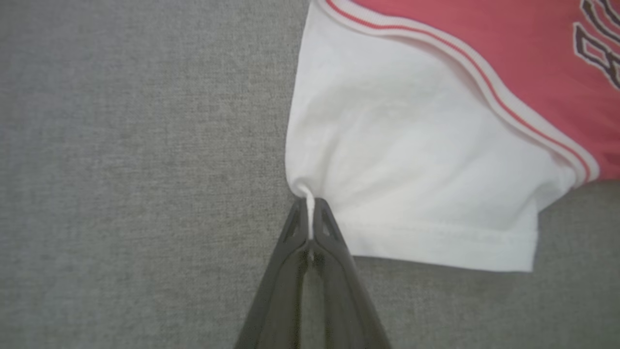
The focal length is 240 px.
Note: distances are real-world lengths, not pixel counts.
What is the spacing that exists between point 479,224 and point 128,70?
17.2 centimetres

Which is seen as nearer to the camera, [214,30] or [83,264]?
[83,264]

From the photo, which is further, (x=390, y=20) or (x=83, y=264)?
(x=390, y=20)

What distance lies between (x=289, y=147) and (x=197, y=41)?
0.069 m

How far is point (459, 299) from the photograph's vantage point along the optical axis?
0.335 ft

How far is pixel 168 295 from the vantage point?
88mm

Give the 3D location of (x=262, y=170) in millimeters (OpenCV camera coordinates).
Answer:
(-20, -6, 100)

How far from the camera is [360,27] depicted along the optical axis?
0.111 metres

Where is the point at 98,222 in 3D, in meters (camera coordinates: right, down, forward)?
(-0.083, 0.015, 0.089)

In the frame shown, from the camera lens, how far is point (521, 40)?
0.120 metres

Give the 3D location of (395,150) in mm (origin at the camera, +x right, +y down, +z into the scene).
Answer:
(38, -16, 106)

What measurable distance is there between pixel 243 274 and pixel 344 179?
56mm

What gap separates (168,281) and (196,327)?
2.0 centimetres

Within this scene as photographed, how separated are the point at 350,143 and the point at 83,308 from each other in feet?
0.405

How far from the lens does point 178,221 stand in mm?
93

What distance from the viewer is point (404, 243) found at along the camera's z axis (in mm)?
100

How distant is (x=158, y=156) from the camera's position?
0.097m

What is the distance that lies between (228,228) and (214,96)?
0.059 m

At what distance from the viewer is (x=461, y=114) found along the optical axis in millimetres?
109

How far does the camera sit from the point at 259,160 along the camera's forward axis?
0.101 m
